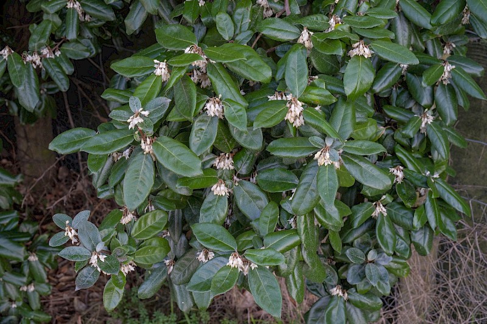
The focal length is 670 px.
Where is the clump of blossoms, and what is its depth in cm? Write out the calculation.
Position in the image: (294, 112)
Edges: (293, 96), (296, 127)
Span in pixels = sqrt((296 - 293)^2 + (127 - 96)^2) = 31 px
True span ≈ 4.0 cm
Depth = focal length * true span / span in pixels = 670 * 4.0 / 31 = 86.5 cm
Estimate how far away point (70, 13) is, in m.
1.15
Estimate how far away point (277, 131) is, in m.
0.95
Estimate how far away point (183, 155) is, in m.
0.84
